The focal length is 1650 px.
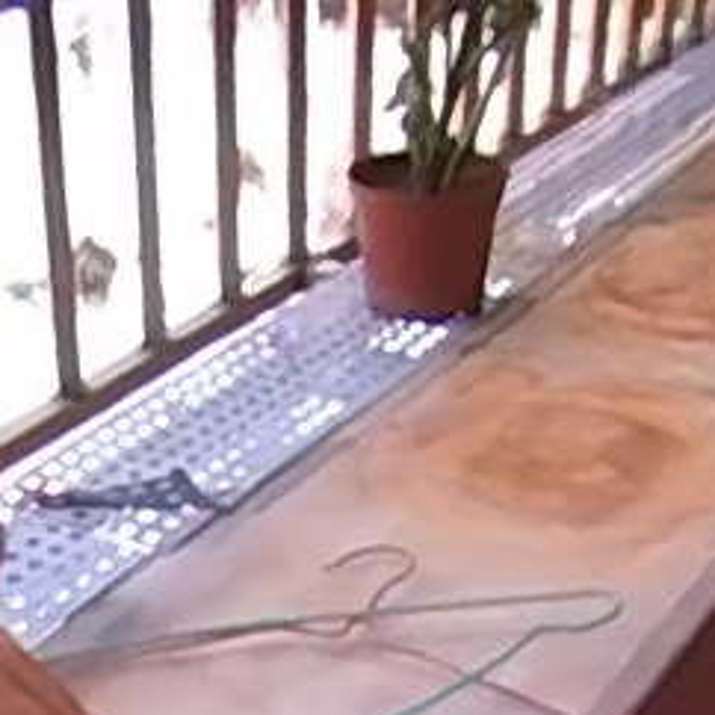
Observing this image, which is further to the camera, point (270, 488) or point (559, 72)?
point (559, 72)

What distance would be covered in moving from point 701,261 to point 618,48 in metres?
1.007

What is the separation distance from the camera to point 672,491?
1.168 m

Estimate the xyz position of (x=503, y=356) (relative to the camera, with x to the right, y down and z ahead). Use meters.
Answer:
(0.121, 0.000, 1.407)

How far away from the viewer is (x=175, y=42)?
4.327ft

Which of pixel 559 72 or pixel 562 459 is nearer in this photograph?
pixel 562 459

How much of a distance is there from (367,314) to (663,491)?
0.380 metres

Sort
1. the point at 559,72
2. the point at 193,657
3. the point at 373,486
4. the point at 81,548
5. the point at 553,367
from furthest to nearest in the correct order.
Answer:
the point at 559,72, the point at 553,367, the point at 373,486, the point at 81,548, the point at 193,657

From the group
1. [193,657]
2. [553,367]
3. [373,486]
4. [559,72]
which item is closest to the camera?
[193,657]

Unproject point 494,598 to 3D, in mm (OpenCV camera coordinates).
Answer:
(80, 141, 971)

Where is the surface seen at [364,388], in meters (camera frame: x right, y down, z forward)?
(0.005, 0.025, 1.336)

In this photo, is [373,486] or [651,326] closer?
[373,486]

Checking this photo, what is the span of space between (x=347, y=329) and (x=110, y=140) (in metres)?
0.263

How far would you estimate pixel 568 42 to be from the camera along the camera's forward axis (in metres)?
2.489

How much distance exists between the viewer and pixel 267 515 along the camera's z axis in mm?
1097

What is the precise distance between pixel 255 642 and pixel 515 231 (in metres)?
1.025

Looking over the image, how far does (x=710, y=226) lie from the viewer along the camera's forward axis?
5.826 feet

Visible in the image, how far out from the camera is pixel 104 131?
4.448 ft

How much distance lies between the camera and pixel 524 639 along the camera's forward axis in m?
0.932

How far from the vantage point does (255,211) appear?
1613 millimetres

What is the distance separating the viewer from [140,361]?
1402 mm

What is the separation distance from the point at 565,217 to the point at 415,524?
0.860 m

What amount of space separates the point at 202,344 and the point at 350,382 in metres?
0.168
